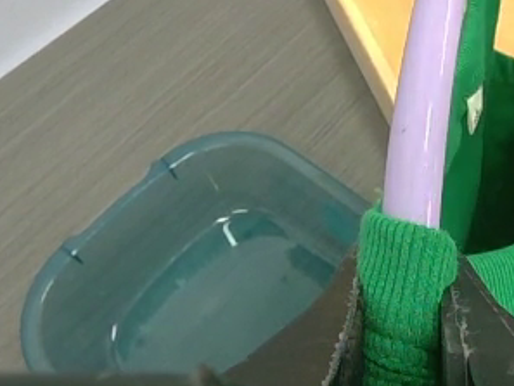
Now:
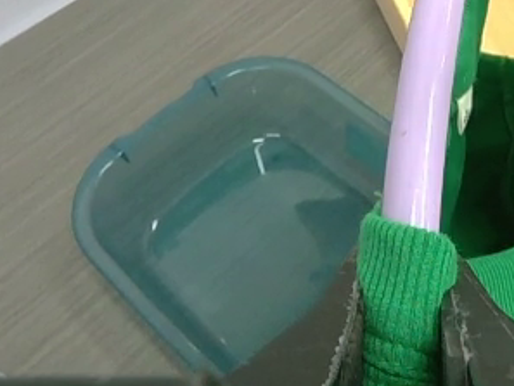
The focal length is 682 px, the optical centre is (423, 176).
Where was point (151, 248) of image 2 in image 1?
[115, 347]
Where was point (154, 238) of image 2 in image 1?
[118, 336]
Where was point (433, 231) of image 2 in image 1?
moved
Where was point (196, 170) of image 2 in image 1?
[160, 257]
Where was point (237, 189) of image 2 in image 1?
[208, 271]
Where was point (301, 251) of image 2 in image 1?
hidden
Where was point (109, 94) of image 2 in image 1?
[63, 169]
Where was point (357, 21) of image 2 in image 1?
[329, 70]
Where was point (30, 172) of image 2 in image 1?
out of view
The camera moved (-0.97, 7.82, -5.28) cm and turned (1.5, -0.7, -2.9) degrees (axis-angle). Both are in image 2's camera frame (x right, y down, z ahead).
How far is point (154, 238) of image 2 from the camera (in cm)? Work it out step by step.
Match in image 1: (118, 336)
Lens distortion: small
Corrected for the turn = (118, 336) rotated by (-1.5, 0.7, 2.9) degrees = (118, 339)
Parallax in y = 339 − 238 = 101 px
Pixels from centre = 339 − 176 = 163 px
Depth = (focal length × move down − pixels from centre × move ahead) ÷ parallax = (682 × 7.82 − 163 × (-5.28)) ÷ 101 = (5333.24 − (-860.64)) ÷ 101 = 6193.88 ÷ 101 = 61.3 cm
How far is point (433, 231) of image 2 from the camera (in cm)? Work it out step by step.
Match in image 1: it moved, so can't triangulate
Estimated depth ≈ 11.8 cm
